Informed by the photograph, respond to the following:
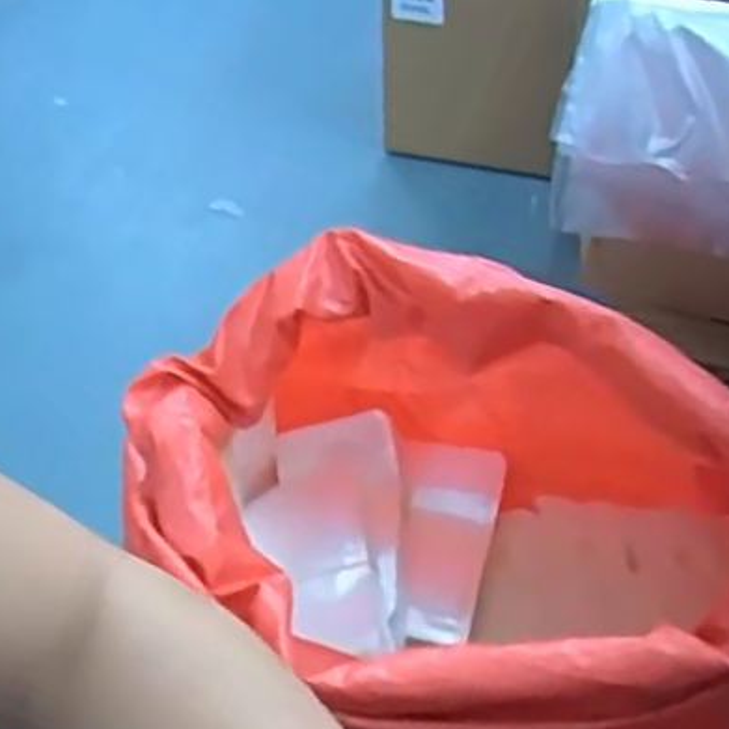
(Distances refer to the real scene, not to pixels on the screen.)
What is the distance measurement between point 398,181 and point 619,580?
48.38 inches

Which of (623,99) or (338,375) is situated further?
(623,99)

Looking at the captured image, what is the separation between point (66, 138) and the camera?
6.733ft

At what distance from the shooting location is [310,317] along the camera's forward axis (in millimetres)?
758

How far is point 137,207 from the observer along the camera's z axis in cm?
195.5

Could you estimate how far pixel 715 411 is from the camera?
2.033 feet

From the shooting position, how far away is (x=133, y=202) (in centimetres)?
195.6

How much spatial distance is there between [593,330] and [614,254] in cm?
66.0

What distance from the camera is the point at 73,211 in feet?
6.49

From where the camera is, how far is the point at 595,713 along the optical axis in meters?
0.59

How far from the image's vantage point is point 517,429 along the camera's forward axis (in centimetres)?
86.8

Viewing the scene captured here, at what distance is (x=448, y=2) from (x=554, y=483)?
1.09 metres

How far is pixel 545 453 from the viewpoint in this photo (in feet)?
2.86

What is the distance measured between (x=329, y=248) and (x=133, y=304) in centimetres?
122.4

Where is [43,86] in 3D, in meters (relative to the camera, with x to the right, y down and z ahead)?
(-0.667, -0.577, 2.212)

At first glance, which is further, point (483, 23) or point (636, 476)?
point (483, 23)

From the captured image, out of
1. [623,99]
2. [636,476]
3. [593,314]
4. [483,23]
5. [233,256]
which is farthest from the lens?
[233,256]

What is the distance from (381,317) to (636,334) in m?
0.19

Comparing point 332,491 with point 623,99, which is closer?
point 332,491

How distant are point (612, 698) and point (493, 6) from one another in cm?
132.7

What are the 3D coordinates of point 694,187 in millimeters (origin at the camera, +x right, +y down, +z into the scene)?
(349, -190, 1174)

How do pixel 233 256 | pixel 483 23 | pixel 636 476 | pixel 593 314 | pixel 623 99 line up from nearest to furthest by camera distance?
pixel 593 314 < pixel 636 476 < pixel 623 99 < pixel 483 23 < pixel 233 256

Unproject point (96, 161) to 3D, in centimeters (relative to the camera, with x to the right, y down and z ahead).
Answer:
(-50.4, -38.2, 201.7)
